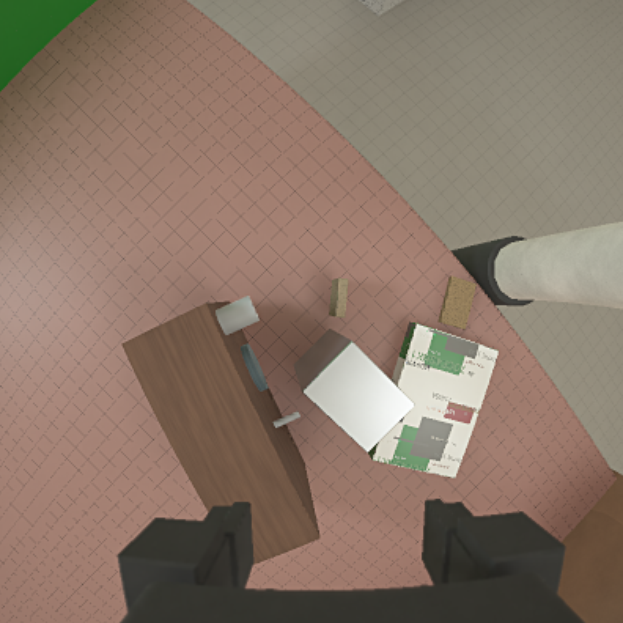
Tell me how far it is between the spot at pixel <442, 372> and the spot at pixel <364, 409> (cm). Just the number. 17
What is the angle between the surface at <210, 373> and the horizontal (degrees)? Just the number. 0
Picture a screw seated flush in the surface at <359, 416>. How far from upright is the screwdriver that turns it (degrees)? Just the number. 0
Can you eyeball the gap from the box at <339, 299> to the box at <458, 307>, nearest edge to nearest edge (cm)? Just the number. 13
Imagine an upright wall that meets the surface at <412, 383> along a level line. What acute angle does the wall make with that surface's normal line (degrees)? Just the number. 0
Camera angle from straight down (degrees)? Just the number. 5
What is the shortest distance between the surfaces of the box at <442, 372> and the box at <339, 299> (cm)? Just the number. 9
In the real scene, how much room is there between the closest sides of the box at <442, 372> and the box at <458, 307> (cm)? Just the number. 1
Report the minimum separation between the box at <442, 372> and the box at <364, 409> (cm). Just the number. 2
